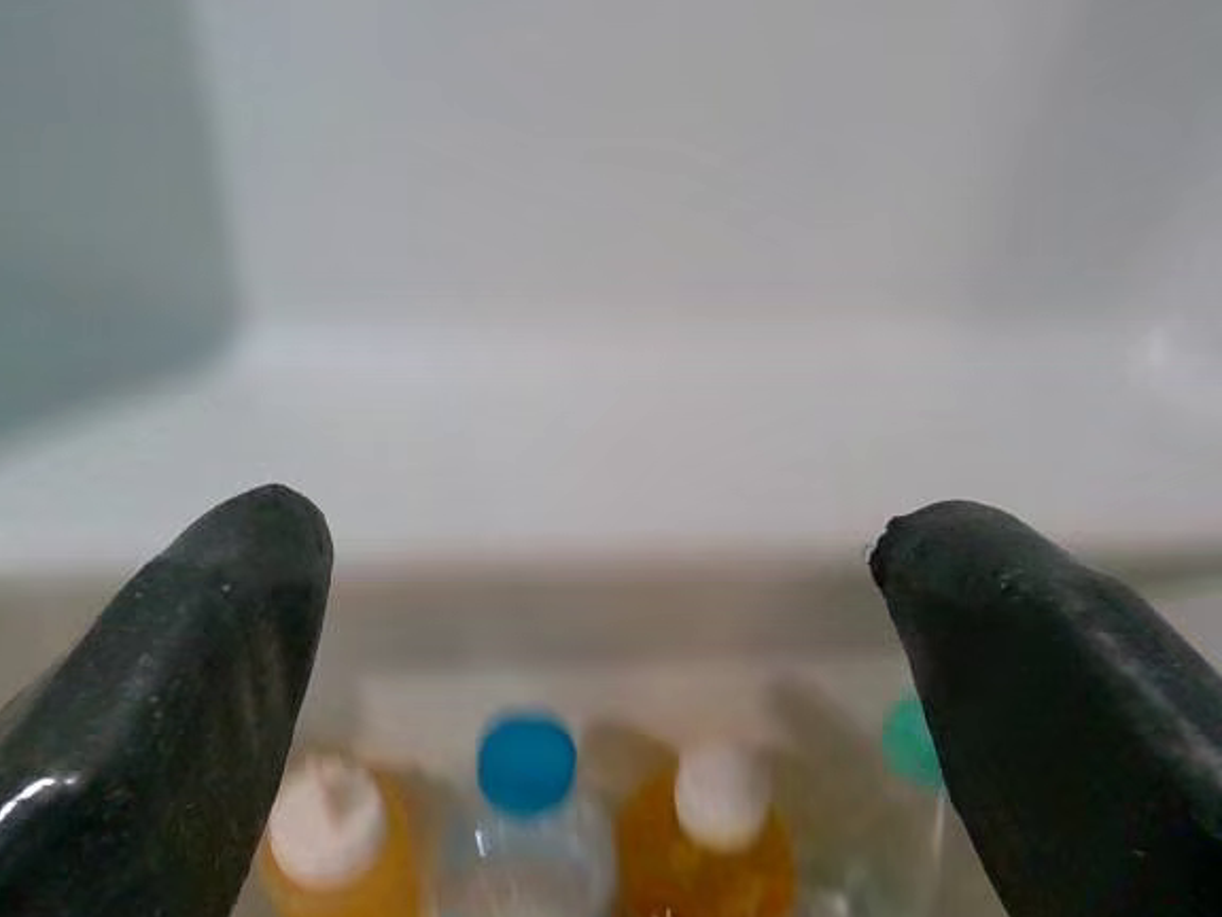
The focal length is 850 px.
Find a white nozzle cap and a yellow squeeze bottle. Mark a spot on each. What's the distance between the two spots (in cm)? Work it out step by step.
White nozzle cap: pixel (327, 820), depth ≈ 26.5 cm
Yellow squeeze bottle: pixel (705, 862), depth ≈ 26.7 cm
Gap across the image ≈ 12.0 cm
Depth gap = 26.7 − 26.5 = 0.2 cm
Distance = √(gap across the image² + depth gap²) = √(12.0² + 0.2²) = 12.0 cm
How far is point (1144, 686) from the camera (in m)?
0.063
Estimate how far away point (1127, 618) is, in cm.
6.8
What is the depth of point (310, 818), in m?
0.265
